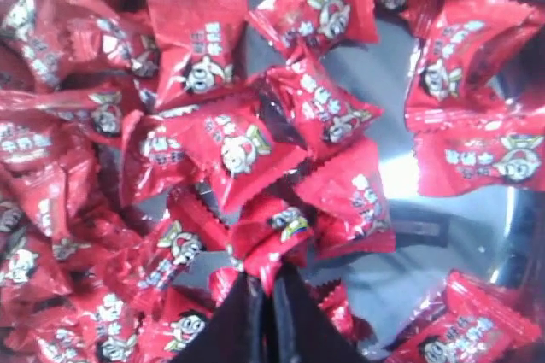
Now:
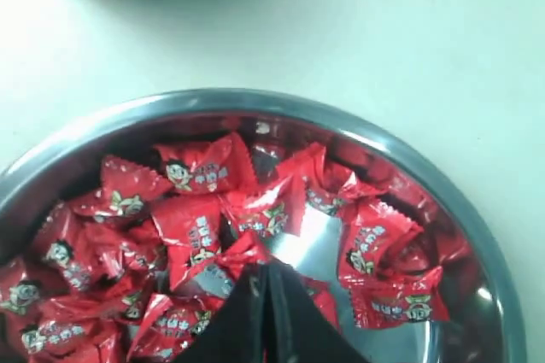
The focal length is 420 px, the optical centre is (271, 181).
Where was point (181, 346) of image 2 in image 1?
[170, 183]
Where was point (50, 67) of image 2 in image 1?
out of view
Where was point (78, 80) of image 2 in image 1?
out of view
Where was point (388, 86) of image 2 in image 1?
out of view
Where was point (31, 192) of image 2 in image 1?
out of view
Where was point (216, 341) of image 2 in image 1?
on the gripper
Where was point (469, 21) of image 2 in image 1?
out of view
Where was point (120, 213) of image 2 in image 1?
out of view
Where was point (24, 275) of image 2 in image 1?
out of view
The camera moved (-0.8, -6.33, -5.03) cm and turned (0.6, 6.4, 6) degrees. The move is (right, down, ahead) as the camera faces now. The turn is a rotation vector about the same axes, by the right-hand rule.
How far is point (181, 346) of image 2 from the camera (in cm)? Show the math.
In image 1: (170, 183)
Lens distortion: small
Without the rotation = (170, 183) rotated by (-0.6, -6.4, -6) degrees = (120, 201)
Parallax in y = 201 - 346 = -145 px
Pixels from centre = 201 - 181 = 20 px
Depth = (focal length * move down - pixels from centre * move ahead) / parallax = (420 * (-6.33) - 20 * (-5.03)) / (-145) = (-2658.6 - (-100.6)) / (-145) = -2558 / (-145) = 17.6 cm
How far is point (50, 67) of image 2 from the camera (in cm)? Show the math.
In image 1: out of view, so can't triangulate
Estimated depth: about 17.5 cm
